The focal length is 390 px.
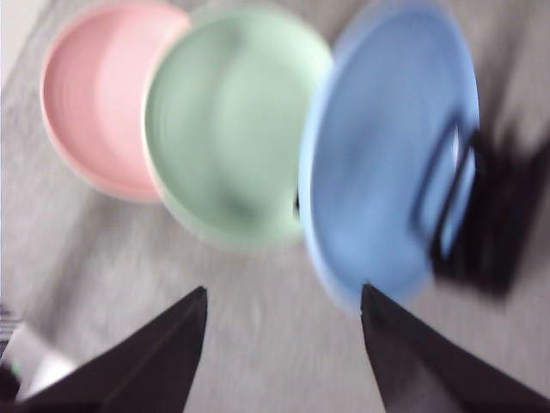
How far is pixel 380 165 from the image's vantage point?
0.270m

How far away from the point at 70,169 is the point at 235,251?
0.332 meters

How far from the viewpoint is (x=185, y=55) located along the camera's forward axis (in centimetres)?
31.3

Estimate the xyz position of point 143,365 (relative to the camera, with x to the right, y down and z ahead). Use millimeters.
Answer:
(-28, 33, 79)

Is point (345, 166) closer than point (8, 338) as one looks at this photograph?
Yes

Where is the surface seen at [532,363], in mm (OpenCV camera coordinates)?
(189, 120, 293)

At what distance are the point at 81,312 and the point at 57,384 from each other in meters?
0.497

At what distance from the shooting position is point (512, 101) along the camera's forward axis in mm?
344

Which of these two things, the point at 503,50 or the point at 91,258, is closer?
the point at 503,50

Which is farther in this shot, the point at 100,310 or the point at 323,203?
the point at 100,310

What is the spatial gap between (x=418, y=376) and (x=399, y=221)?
0.215 meters

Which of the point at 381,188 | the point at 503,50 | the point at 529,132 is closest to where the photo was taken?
the point at 381,188

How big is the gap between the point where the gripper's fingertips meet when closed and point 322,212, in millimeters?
112

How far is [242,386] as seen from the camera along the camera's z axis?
0.380 meters

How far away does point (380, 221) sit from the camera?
275 mm

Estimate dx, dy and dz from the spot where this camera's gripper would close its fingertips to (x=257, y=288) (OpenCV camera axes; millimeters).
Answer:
(-26, 56, 273)

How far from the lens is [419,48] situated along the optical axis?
251 millimetres

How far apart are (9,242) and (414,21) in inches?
25.60

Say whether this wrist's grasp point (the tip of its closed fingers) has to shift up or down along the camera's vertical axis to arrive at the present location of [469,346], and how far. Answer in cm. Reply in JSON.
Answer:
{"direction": "down", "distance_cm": 8.4}

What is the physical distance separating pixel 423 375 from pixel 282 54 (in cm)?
31.9

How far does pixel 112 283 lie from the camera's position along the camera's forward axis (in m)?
0.495

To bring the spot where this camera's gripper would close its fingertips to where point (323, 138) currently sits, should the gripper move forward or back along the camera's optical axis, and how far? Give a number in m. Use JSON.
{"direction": "forward", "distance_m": 0.094}

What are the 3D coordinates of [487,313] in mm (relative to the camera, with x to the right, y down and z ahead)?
(165, 87, 313)

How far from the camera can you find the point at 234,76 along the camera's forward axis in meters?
0.344

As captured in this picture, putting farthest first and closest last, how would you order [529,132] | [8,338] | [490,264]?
1. [8,338]
2. [529,132]
3. [490,264]

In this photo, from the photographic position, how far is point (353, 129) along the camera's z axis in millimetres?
242

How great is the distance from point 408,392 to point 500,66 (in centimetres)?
36.2
